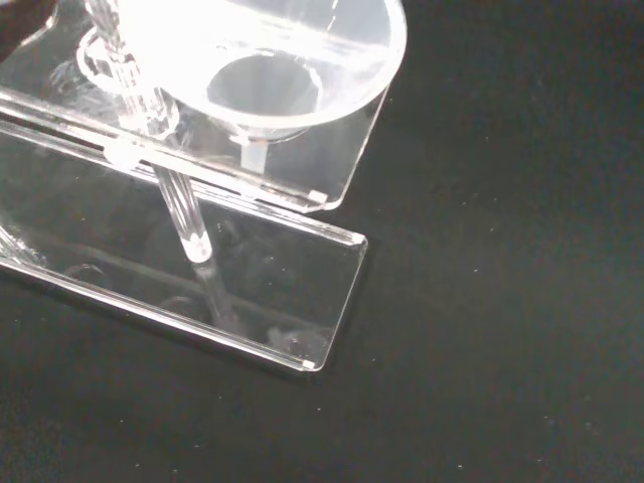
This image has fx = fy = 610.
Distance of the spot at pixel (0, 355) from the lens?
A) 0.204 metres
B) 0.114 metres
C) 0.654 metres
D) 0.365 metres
D)
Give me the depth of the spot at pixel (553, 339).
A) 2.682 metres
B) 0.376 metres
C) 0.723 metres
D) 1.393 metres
B)
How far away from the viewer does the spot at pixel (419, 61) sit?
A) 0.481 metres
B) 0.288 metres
A)
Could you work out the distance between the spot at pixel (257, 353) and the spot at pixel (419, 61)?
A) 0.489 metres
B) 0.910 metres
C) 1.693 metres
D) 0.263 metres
D)
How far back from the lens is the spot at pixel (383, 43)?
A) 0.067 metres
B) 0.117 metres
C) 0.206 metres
C)
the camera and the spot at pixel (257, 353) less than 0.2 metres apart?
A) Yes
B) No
B)
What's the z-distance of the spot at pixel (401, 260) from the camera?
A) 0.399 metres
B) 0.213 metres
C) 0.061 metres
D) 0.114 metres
A)
